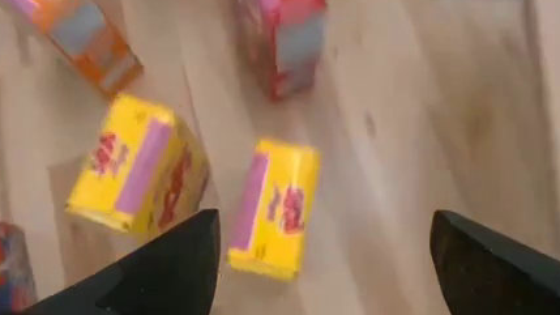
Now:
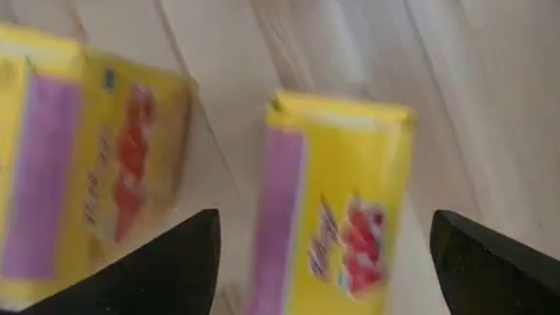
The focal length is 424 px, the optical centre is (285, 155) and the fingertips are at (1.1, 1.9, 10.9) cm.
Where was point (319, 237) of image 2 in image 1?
[271, 202]
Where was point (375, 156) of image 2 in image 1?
[300, 166]
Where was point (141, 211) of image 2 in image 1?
[173, 220]
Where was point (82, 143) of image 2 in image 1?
[164, 156]
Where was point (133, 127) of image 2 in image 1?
[181, 166]
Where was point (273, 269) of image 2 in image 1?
[247, 219]
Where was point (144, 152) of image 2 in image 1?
[181, 184]
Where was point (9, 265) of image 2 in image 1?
[121, 203]
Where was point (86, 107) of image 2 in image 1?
[170, 139]
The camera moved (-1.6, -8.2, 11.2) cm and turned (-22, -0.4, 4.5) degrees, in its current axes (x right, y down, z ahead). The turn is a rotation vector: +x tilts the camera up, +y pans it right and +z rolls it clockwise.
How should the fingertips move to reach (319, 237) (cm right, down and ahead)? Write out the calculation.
Match in image 1: (271, 202)
Lens distortion: small
Without the rotation = (271, 202) rotated by (22, 0.4, -4.5) degrees = (271, 37)
Shift in y = 37 - 237 = -200 px
Pixels from centre = 37 - 155 = -118 px
Depth = (focal length * move down - pixels from centre * move ahead) / shift = (424 * (-8.2) - (-118) * 11.2) / (-200) = (-3476.8 - (-1321.6)) / (-200) = -2155.2 / (-200) = 10.8 cm
Right of the camera = (x - centre x) * depth / focal length = (319 - 285) * 10.8 / 424 = 0.9 cm
Down from the camera = (y - centre y) * depth / focal length = (237 - 155) * 10.8 / 424 = 2.1 cm
Offset = (right, down, depth) - fingertips = (0.9, 2.1, 10.8) - (1.1, 1.9, 10.9) = (-0.2, 0.2, -0.1) cm
Between the fingers? yes
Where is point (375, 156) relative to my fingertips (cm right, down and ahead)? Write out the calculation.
Match in image 1: (300, 166)
Lens distortion: small
Without the rotation = (300, 166) rotated by (22, 0.4, -4.5) degrees = (298, -5)
Shift in y = -5 - 156 = -161 px
Pixels from centre = -5 - 155 = -160 px
Depth = (focal length * move down - pixels from centre * move ahead) / shift = (424 * (-8.2) - (-160) * 11.2) / (-161) = (-3476.8 - (-1792)) / (-161) = -1684.8 / (-161) = 10.5 cm
Right of the camera = (x - centre x) * depth / focal length = (375 - 285) * 10.5 / 424 = 2.2 cm
Down from the camera = (y - centre y) * depth / focal length = (156 - 155) * 10.5 / 424 = 0.0 cm
Offset = (right, down, depth) - fingertips = (2.2, 0.0, 10.5) - (1.1, 1.9, 10.9) = (1.1, -1.9, -0.4) cm
Between the fingers? no
